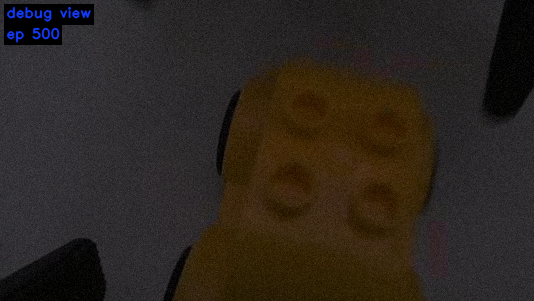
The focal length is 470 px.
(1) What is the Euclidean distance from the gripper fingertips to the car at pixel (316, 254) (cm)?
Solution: 1.0 centimeters
